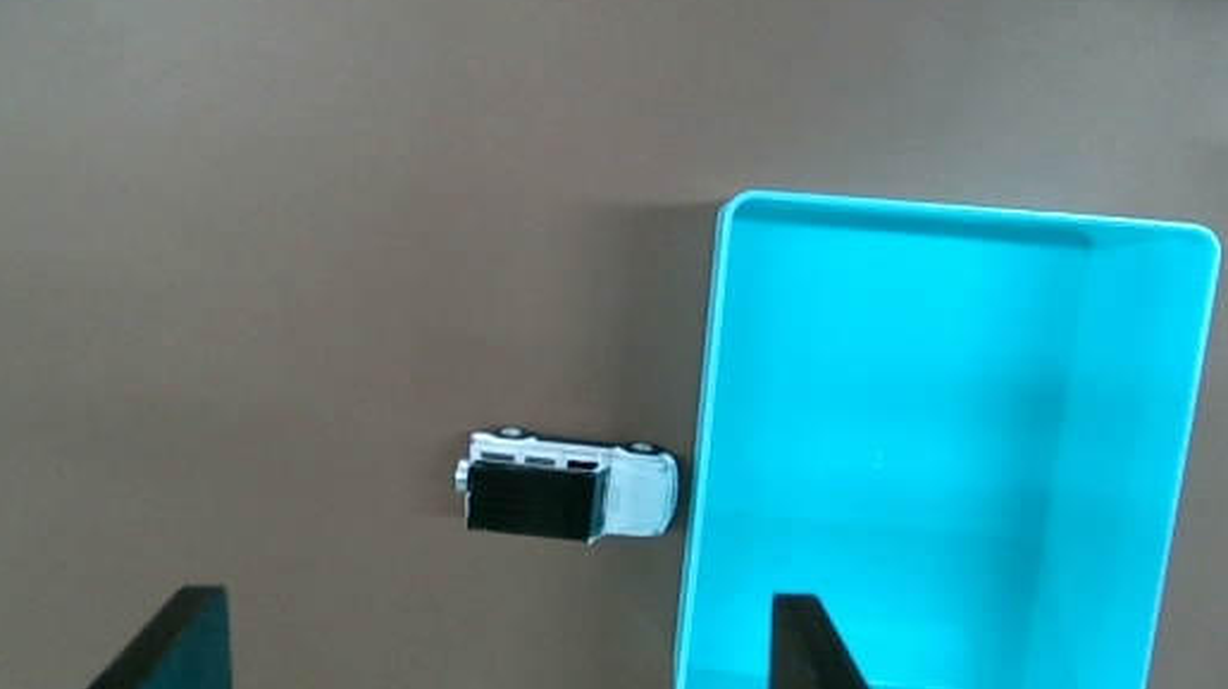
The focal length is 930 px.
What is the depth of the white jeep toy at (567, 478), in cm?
53.1
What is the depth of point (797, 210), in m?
0.531
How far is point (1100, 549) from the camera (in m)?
0.506
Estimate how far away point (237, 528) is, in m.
0.584
